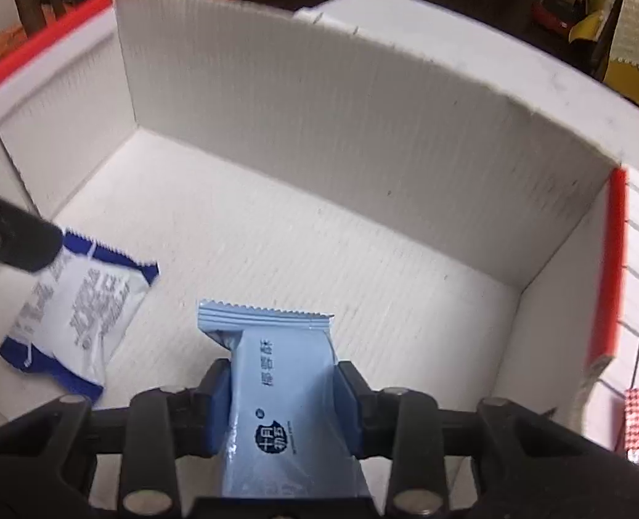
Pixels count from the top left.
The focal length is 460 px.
Could you tell me how far apart the point at (522,263) and the point at (259,334) really are?
Around 15.6 cm
What distance separates the point at (259,334) from the camera?
Around 14.6 cm
What's the camera's distance to the point at (408,233)?
Around 25.8 cm
Between the point at (247,451) and the point at (538,95), how much farther out is the latter?
Around 25.5 cm
What distance separates the point at (302,277) from the camera?
Around 24.1 cm
How much distance separates the camera from the point at (514,10)?
Around 205.4 cm
Where along the depth axis is the point at (522,263), counting from the camera?
Around 23.2 cm
Between the point at (302,277) and the point at (247,451), what's the distance?
Around 13.5 cm
